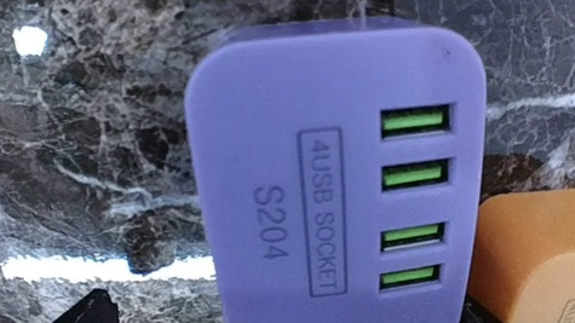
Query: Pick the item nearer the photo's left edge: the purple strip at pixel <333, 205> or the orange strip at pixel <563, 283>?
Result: The purple strip
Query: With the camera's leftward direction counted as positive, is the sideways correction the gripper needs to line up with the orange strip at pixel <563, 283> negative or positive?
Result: Negative
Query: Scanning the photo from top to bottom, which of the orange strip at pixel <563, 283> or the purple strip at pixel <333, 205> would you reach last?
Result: The orange strip
